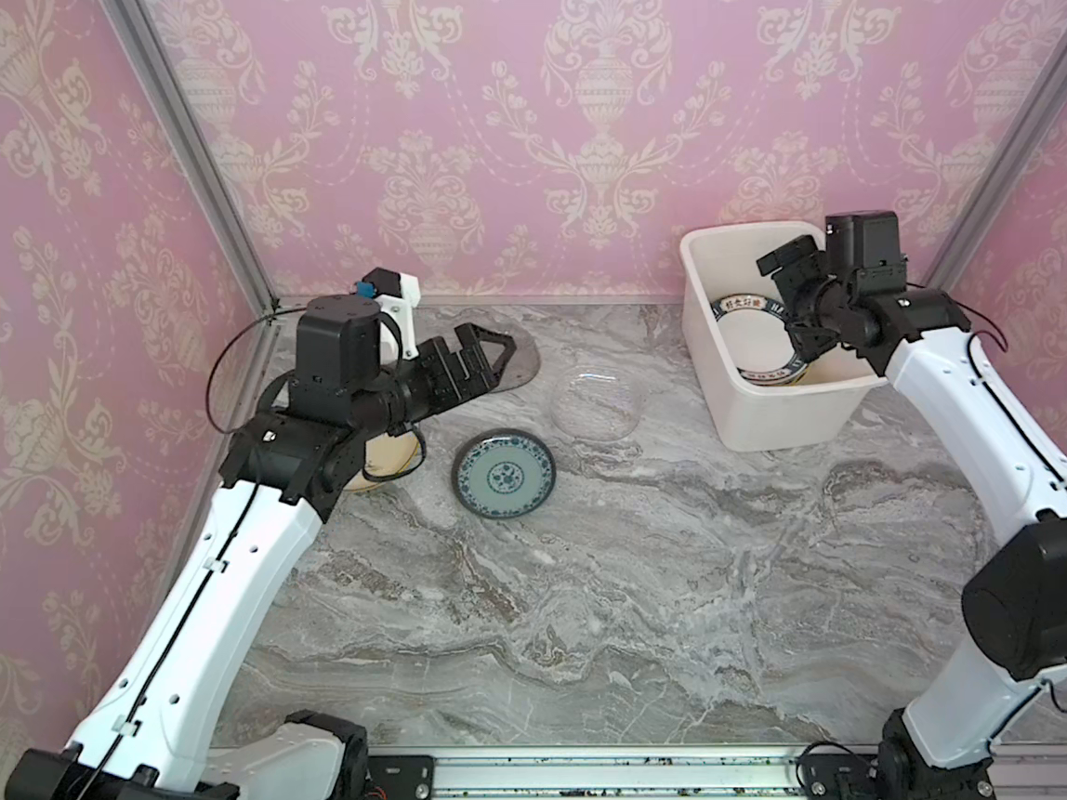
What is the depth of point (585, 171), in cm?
106.7
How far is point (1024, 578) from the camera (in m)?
0.46
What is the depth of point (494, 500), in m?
0.98
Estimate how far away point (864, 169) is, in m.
1.06
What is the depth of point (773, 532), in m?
0.96
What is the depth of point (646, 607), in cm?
88.8
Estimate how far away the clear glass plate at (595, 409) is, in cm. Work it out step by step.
Opposite edges: (567, 381), (623, 437)
Physical size: about 12.9 cm
Size in pixels = sqrt((623 - 567)^2 + (437 - 381)^2) = 79 px
Focal length: about 690 px
Distance from the camera = focal length * physical size / size in pixels = 690 * 12.9 / 79 = 112.7 cm
